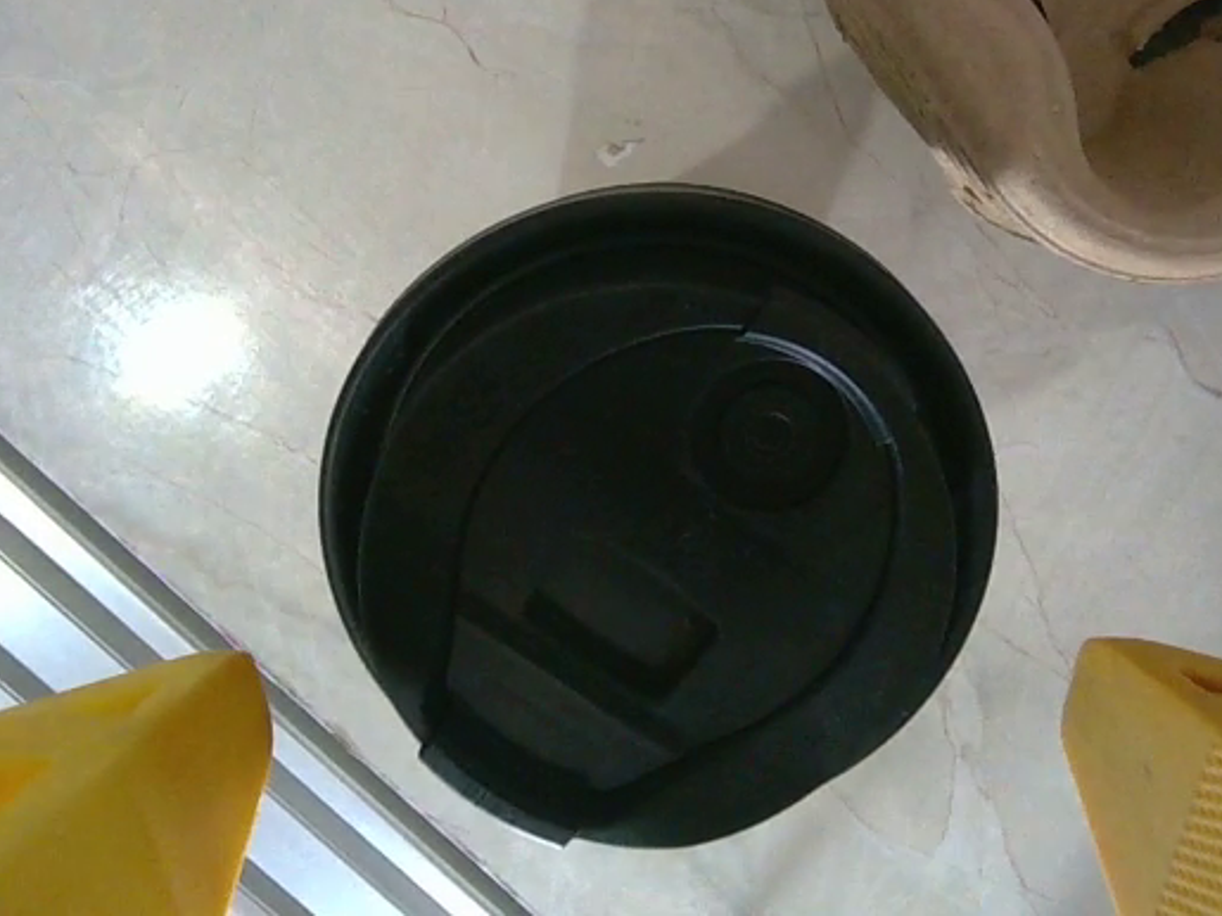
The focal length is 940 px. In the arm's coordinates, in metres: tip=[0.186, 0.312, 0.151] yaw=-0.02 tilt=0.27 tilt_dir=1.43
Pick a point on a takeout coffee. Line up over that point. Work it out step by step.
Takeout coffee: pixel (660, 513)
Going straight down, the gripper lands at: (657, 615)
Gap right in the picture: about 0.001 m
Gap up in the picture: about 0.013 m
Picture right, in the arm's axes = (cos(yaw), sin(yaw)) = (cos(-0.02), sin(-0.02)) = (1.000, -0.020)
Picture up, in the arm's axes = (-sin(yaw), cos(yaw)) = (0.020, 1.000)
Move = gap right * picture right + gap up * picture up = 0.001 * (1.000, -0.020) + 0.013 * (0.020, 1.000) = (0.001, 0.013) m
Target = tip + move = (0.186, 0.312) + (0.001, 0.013) = (0.187, 0.325) m
Distance to move = sqrt(0.001^2 + 0.013^2) = 0.013 m
Already lined up (within 0.02 m)? 0.013 < 0.02, so yes
